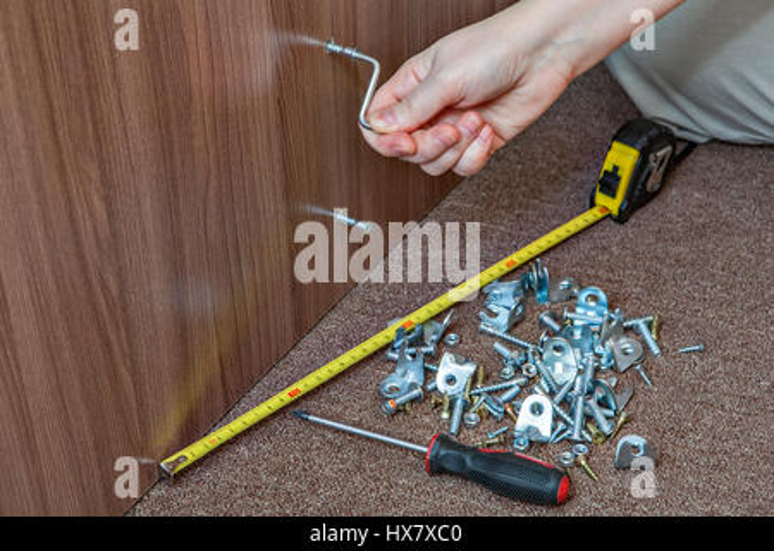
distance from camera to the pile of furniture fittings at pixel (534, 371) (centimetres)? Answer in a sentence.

Looking through the camera, the pile of furniture fittings at pixel (534, 371) is about 104.8 cm away.

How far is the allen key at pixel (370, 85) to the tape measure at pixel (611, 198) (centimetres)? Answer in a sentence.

Taking depth into account, the allen key at pixel (370, 85) and the tape measure at pixel (611, 198) are 29.7 cm apart.

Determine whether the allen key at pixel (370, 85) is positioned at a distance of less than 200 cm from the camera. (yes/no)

Yes.

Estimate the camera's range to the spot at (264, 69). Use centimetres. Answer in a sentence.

From where the picture was taken, the spot at (264, 69) is about 95.0 cm away.

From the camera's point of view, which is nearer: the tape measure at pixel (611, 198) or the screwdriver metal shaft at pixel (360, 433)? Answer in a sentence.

Of the tape measure at pixel (611, 198) and the screwdriver metal shaft at pixel (360, 433), the one in front from the camera's view is the screwdriver metal shaft.

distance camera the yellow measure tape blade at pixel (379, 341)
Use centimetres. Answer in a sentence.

The estimated depth of the yellow measure tape blade at pixel (379, 341) from the camera is 107.3 cm.

